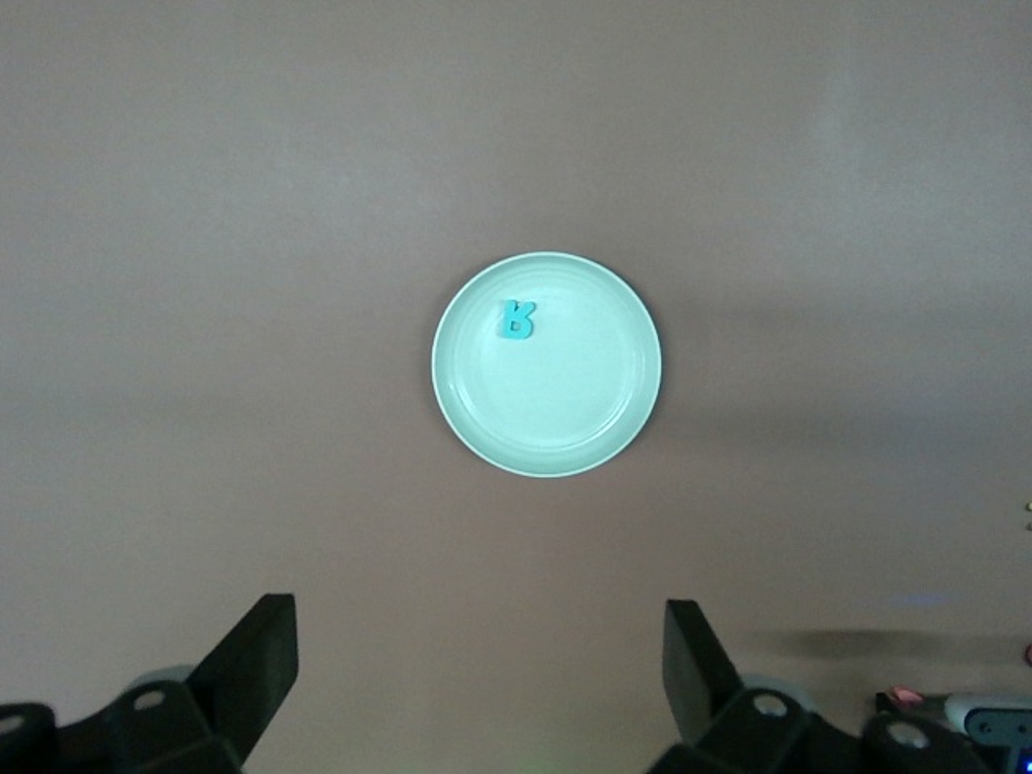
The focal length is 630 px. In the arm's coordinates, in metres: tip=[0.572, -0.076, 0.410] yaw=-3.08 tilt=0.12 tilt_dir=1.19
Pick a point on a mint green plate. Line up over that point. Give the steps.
Mint green plate: pixel (545, 366)
Where the gripper would land: (532, 374)
Offset right in the picture ~ 0.012 m
Offset up in the picture ~ 0.007 m
Picture right, in the arm's axes = (cos(yaw), sin(yaw)) = (cos(-3.08), sin(-3.08)) = (-0.998, -0.062)
Picture up, in the arm's axes = (-sin(yaw), cos(yaw)) = (0.062, -0.998)
Move = offset right * picture right + offset up * picture up = 0.012 * (-0.998, -0.062) + 0.007 * (0.062, -0.998) = (-0.012, -0.008) m
New position = tip + move = (0.572, -0.076) + (-0.012, -0.008) = (0.560, -0.084) m
Length of the move = sqrt((-0.012)**2 + (-0.008)**2) = 0.014 m
Lined up before moving (within 0.02 m)? 0.014 < 0.02, so yes
